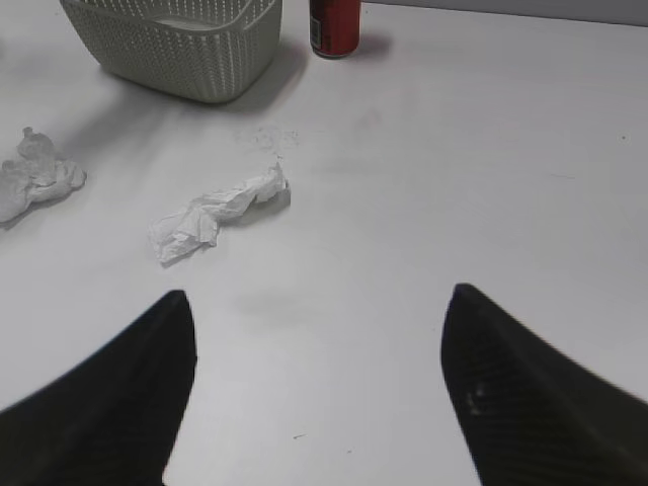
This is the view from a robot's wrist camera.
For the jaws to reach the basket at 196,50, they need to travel 0.10 meters left, 0.03 meters up and 0.37 meters forward.
